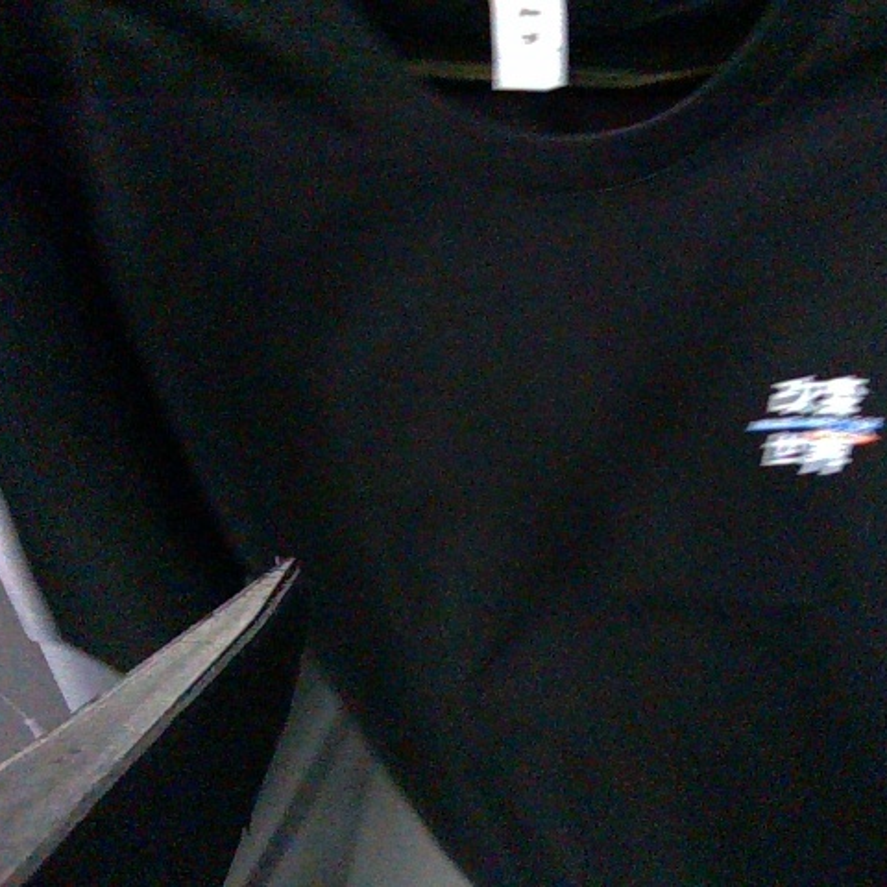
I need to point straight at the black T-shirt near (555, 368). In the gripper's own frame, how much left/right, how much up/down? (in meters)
0.003 m to the left, 0.030 m down.
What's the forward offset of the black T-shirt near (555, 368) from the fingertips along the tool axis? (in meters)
Around 0.144 m.
